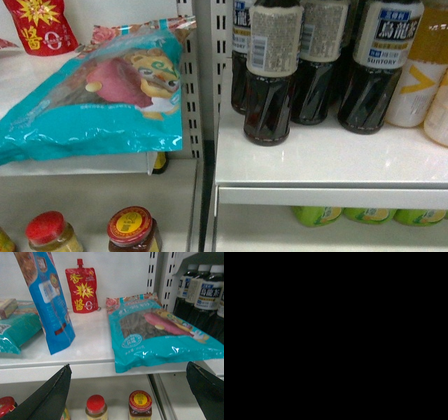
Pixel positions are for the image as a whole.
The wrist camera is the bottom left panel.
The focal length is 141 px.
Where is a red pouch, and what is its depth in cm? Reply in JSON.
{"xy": [82, 287], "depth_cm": 48.4}
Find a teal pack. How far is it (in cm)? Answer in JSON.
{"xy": [157, 329], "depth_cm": 29.0}
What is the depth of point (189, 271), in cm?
47.8
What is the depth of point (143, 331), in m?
0.29
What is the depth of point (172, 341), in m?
0.26
